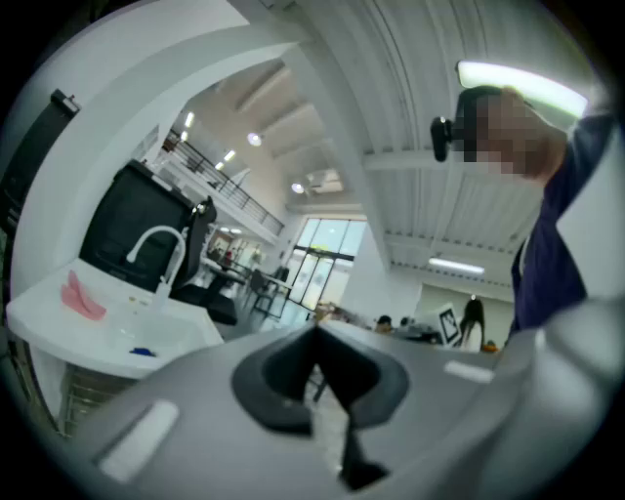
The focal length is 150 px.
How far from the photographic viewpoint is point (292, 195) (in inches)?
277.09

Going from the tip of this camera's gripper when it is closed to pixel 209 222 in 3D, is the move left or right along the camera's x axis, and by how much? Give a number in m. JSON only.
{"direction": "left", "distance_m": 0.882}

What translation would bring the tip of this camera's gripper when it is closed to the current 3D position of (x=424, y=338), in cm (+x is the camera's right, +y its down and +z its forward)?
(15.9, 7.8, 6.1)

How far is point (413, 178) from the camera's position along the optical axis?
1570mm

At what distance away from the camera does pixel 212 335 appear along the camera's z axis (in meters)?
0.509

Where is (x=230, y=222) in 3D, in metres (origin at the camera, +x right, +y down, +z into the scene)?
(-3.470, -1.221, 5.623)

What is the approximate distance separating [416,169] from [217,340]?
92.00 inches

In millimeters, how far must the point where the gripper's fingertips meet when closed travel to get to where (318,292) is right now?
5307

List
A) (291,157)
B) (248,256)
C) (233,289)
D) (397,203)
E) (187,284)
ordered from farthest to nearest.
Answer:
(248,256), (291,157), (233,289), (397,203), (187,284)

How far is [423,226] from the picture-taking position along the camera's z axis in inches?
89.83

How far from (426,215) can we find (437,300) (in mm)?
2911

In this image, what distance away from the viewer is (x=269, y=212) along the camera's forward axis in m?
6.423

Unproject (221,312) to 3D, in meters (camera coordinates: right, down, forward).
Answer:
(-0.602, 0.396, 0.824)

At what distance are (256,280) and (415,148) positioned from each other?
2.936m

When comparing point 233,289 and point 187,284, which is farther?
point 233,289

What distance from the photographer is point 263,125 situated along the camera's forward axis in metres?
4.409

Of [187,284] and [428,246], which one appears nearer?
[187,284]

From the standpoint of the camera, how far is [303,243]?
6.521 meters

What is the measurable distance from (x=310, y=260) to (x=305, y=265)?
28.3cm

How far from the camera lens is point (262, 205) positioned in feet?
20.052

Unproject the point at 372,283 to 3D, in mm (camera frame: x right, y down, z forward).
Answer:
(1783, 989, 4233)

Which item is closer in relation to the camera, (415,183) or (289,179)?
(415,183)

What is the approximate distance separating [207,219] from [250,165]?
5423mm

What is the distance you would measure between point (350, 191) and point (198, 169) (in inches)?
227.93

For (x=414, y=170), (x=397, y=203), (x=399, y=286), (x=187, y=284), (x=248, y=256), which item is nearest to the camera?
(x=187, y=284)

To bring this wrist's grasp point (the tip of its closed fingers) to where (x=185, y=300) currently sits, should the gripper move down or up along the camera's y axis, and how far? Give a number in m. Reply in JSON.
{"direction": "down", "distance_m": 0.254}

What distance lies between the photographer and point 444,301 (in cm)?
322.2
